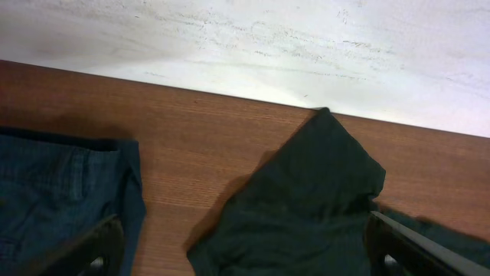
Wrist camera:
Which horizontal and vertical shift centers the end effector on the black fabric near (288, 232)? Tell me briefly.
Just 5.3 centimetres right and 16.7 centimetres down.

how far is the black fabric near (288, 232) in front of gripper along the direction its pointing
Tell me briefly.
Roughly 15.3 centimetres ahead of the tips.

